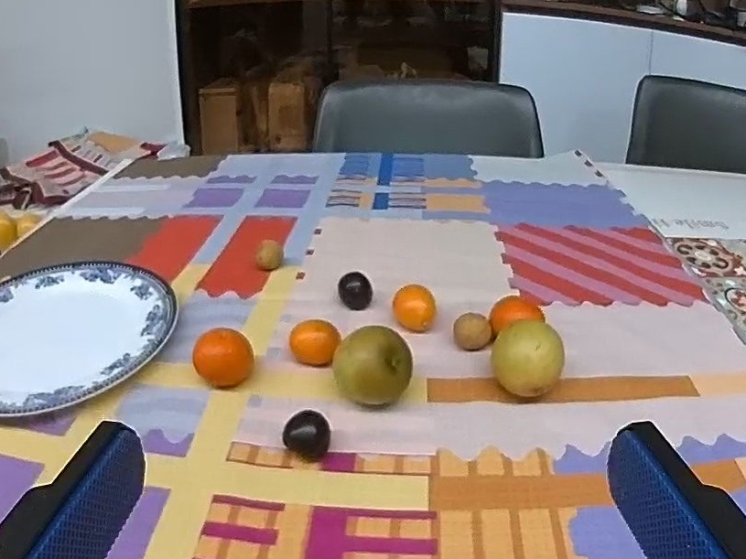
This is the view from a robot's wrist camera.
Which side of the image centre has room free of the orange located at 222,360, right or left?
Right

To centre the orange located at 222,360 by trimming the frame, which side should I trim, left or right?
Right

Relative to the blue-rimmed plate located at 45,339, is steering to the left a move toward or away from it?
Toward

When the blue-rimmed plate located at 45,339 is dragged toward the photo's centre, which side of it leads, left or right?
Right

